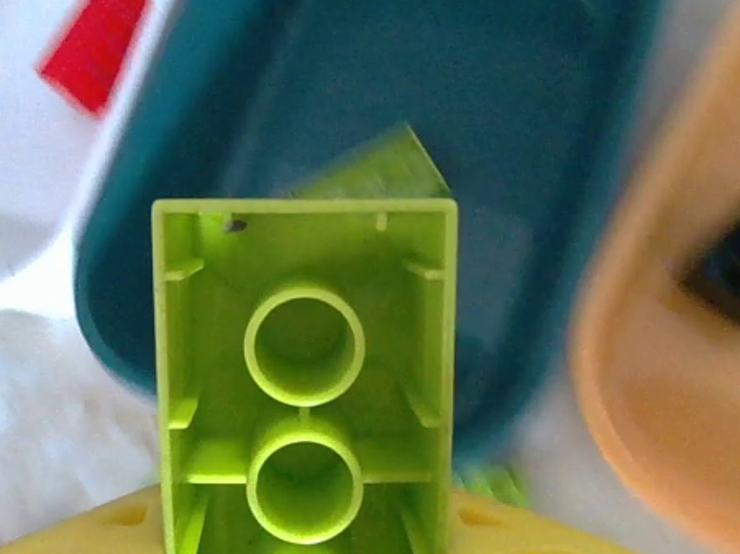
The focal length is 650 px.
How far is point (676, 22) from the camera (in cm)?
25.9
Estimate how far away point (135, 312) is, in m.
0.245
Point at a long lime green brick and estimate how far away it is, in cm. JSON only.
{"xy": [307, 310], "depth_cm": 8.3}
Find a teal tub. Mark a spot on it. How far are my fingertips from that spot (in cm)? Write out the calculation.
Where the fingertips would meet: at (288, 520), depth ~ 9.3 cm
Teal tub: at (475, 9), depth ~ 28.3 cm
Ahead = object depth - fingertip depth = 28.3 - 9.3 = 19.0 cm
Right of the fingertips ~ 8.3 cm
Down from the fingertips ~ -15.4 cm
Total distance = sqrt(ahead**2 + right**2 + down**2) = sqrt(19.0**2 + 8.3**2 + (-15.4)**2) = 25.8 cm
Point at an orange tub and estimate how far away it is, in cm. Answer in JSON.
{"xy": [694, 394], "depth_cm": 22.1}
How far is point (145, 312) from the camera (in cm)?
25.1
